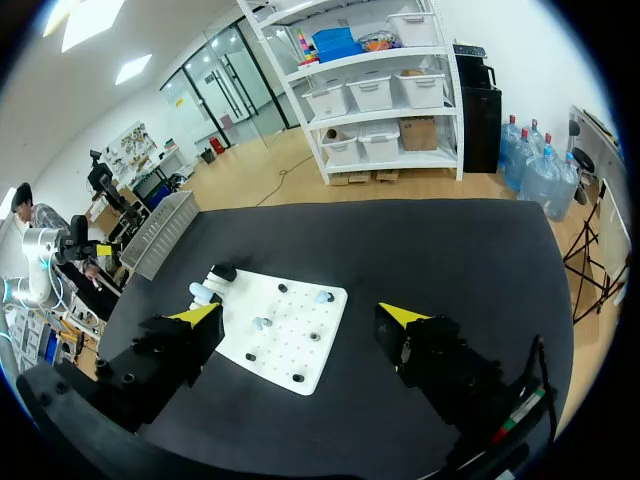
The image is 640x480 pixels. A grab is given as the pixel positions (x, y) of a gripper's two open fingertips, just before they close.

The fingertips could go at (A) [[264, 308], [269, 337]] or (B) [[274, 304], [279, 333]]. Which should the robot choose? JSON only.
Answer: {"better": "A", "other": "misses"}

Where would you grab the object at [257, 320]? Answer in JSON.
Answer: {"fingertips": [[247, 331], [280, 314]]}

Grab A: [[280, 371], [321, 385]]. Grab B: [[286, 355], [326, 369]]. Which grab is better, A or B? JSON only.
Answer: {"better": "A", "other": "misses"}

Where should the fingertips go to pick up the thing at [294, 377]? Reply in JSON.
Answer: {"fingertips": [[294, 388], [304, 367]]}

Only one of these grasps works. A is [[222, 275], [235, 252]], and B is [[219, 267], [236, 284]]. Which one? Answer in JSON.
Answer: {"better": "B", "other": "finger_hits_object"}

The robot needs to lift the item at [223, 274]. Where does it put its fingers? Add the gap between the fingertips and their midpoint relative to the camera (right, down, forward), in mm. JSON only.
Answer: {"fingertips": [[223, 289], [232, 263]], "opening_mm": 61, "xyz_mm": [-153, 83, 386]}

